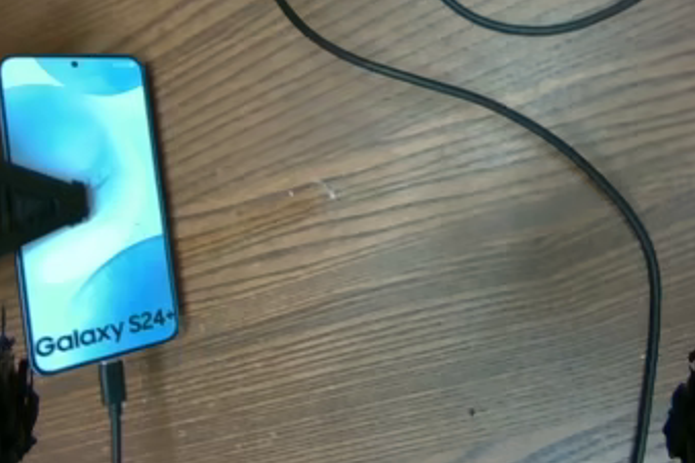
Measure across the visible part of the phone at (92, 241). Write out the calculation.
Physical size ≈ 16.3 cm
Edge pixels: (71, 56), (106, 359)
Apparent size = √((106 − 71)² + (359 − 56)²) = 305 px
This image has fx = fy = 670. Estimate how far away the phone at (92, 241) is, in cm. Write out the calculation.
Distance = focal length × physical size / apparent size = 670 × 16.3 / 305 = 35.8 cm
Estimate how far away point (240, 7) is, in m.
0.375
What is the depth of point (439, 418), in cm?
34.3
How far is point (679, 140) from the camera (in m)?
0.321
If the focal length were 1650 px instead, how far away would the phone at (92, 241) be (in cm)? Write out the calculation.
Distance = focal length × physical size / apparent size = 1650 × 16.3 / 305 = 88.2 cm
